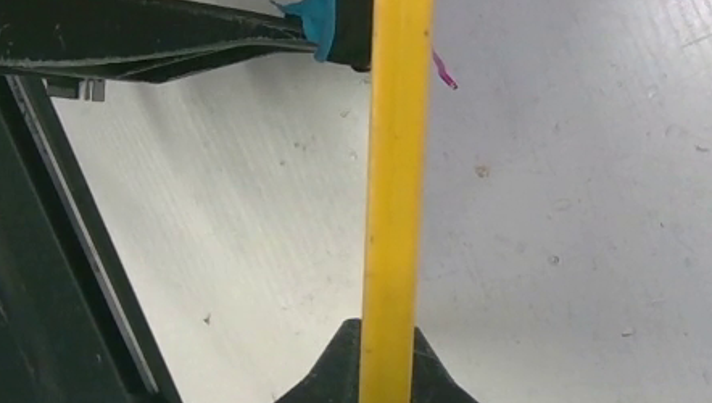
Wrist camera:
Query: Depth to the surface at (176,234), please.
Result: About 34.0 centimeters from the camera.
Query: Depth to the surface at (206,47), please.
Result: About 20.8 centimeters from the camera.
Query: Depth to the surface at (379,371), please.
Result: About 7.4 centimeters from the camera.
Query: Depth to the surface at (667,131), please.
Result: About 23.6 centimeters from the camera.
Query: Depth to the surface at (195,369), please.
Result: About 35.0 centimeters from the camera.
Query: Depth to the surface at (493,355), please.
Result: About 27.8 centimeters from the camera.
